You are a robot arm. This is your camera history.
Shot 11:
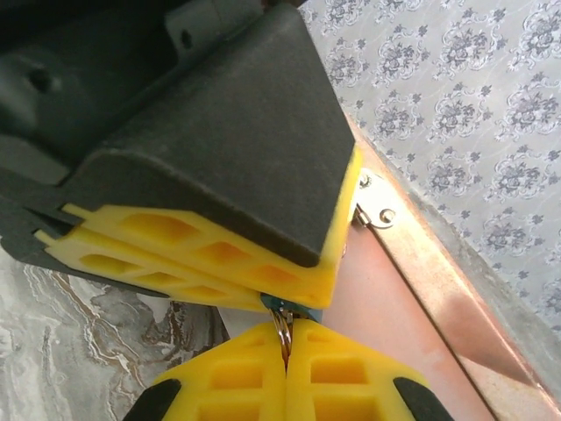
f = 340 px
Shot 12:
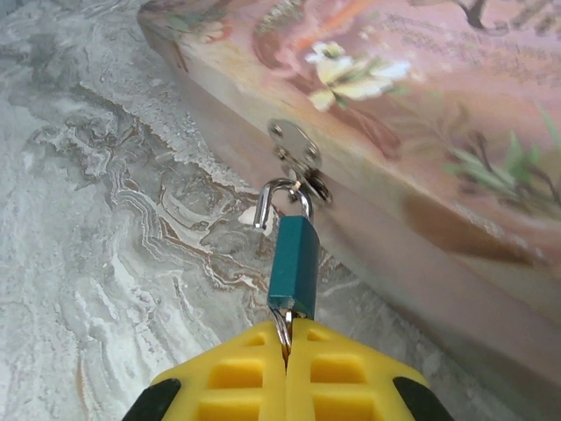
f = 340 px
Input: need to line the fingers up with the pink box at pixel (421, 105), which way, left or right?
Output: right
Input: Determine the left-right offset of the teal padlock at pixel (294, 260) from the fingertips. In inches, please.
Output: 0.1 to the right
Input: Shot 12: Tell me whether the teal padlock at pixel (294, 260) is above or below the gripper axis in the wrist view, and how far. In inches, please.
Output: 0.9 up
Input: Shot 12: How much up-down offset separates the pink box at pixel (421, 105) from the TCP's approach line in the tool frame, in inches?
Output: 2.3 up
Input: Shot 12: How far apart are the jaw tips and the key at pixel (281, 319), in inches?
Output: 0.5
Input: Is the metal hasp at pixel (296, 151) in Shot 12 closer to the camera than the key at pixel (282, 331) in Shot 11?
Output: No
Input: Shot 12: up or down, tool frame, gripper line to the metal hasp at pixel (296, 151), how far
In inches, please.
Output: 1.7 up
